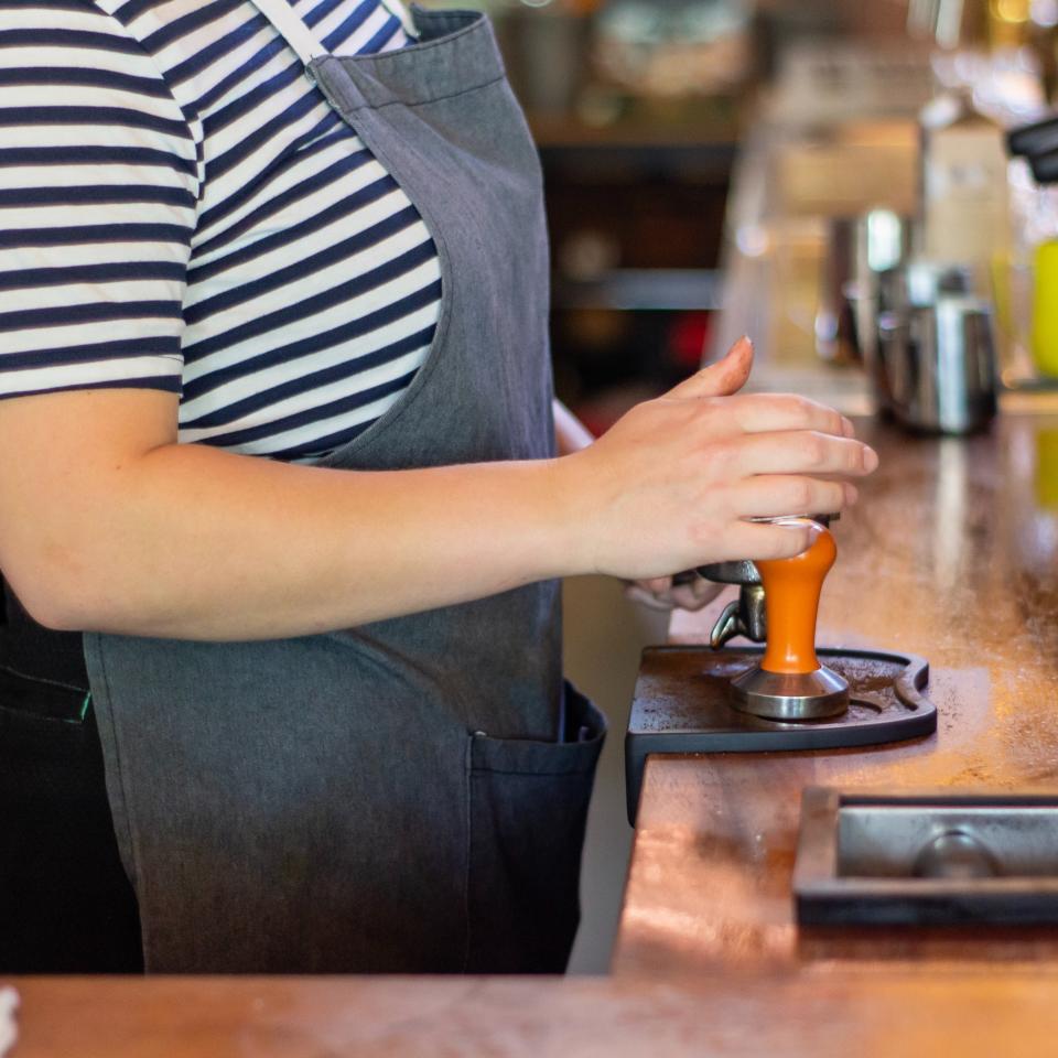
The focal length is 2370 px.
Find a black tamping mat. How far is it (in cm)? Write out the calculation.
Position in the image: (722, 727)
Edges: (629, 716), (925, 697)
Apparent size = sqrt((925 - 629)**2 + (716 - 697)**2) = 297 px
Actual size ~ 14.3 cm
Distance = focal length * actual size / apparent size = 2370 * 14.3 / 297 = 114.1 cm
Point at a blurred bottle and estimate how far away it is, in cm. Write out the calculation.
Position in the image: (964, 186)
Edges: (951, 89), (980, 292)
Apparent size = sqrt((980 - 951)**2 + (292 - 89)**2) = 205 px
Actual size ~ 20.6 cm
Distance = focal length * actual size / apparent size = 2370 * 20.6 / 205 = 238.2 cm
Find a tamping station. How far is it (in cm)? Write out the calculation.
Position in the image: (773, 677)
Edges: (634, 703), (922, 659)
Apparent size = sqrt((922 - 634)**2 + (703 - 659)**2) = 291 px
Actual size ~ 14.0 cm
Distance = focal length * actual size / apparent size = 2370 * 14.0 / 291 = 114.0 cm
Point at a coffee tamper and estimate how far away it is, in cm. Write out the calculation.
Position in the image: (792, 639)
Edges: (786, 719), (803, 520)
Apparent size = sqrt((803 - 786)**2 + (719 - 520)**2) = 200 px
Actual size ~ 9.5 cm
Distance = focal length * actual size / apparent size = 2370 * 9.5 / 200 = 112.6 cm
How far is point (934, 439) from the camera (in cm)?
195.3
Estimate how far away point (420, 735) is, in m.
1.20
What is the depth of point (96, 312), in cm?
101.6
